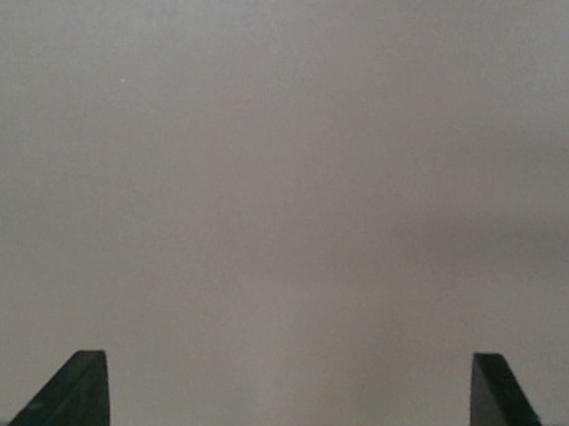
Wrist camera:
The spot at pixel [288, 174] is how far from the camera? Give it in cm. Roughly 66.1 cm.
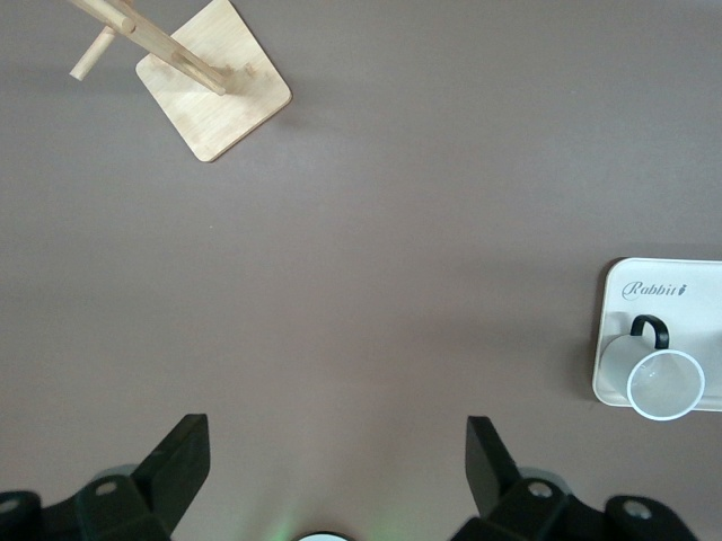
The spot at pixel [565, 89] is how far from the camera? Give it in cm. Roughly 58.1 cm.
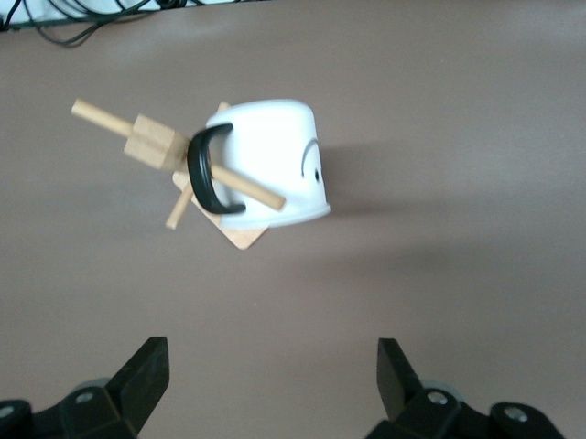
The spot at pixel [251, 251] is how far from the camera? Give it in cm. Roughly 55.9 cm.
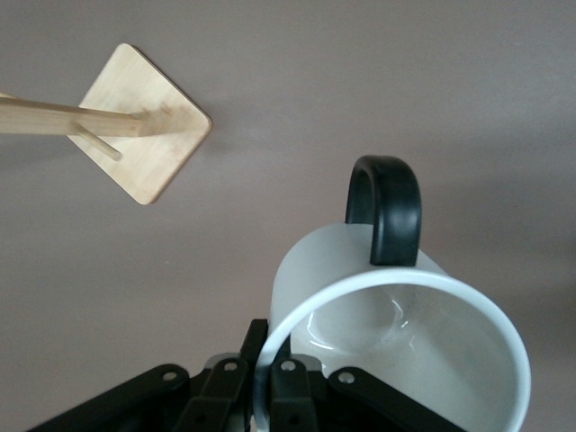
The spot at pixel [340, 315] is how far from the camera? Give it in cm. Roughly 20.7 cm.
